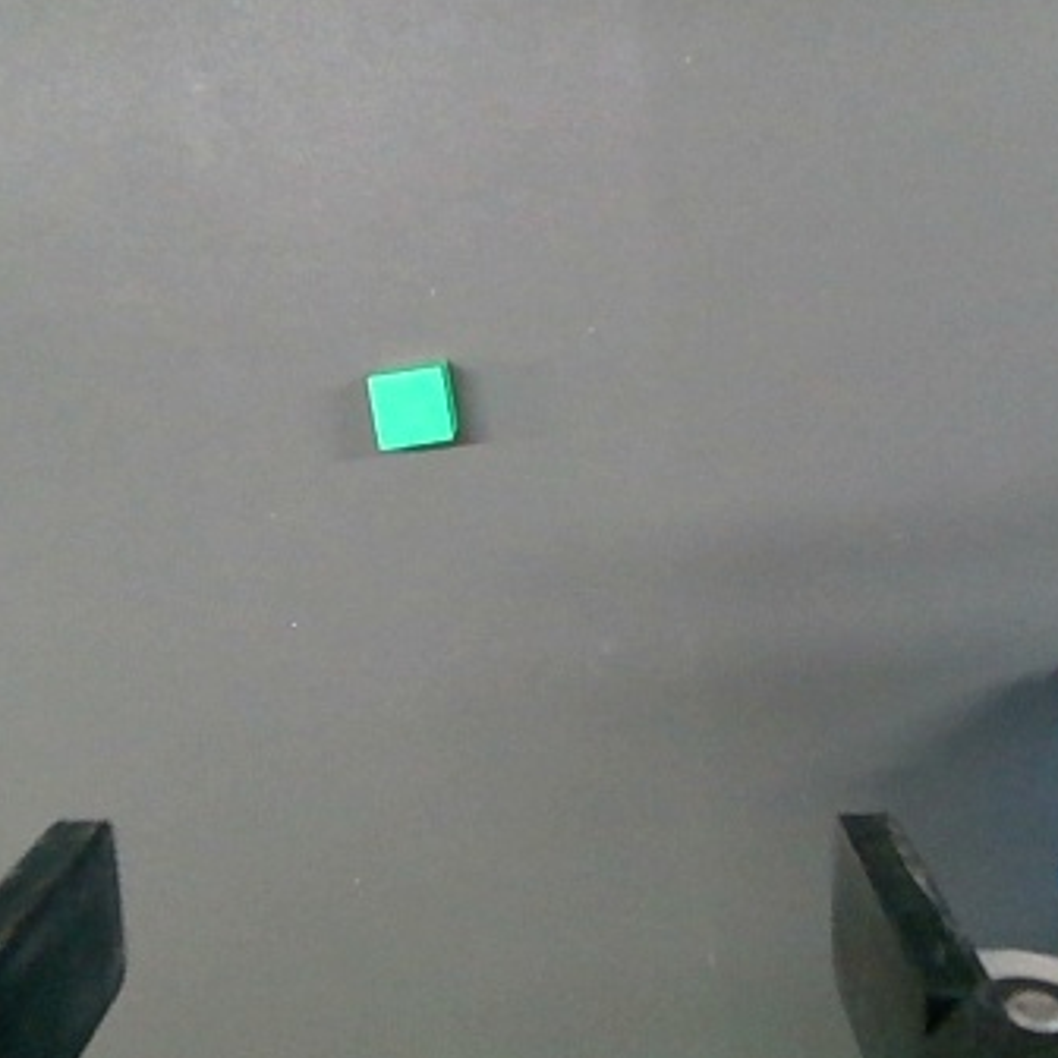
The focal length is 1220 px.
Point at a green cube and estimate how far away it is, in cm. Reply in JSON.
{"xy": [410, 395], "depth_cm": 57.0}
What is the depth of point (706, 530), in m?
0.613
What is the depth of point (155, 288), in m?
0.590
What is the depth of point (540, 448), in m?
0.605
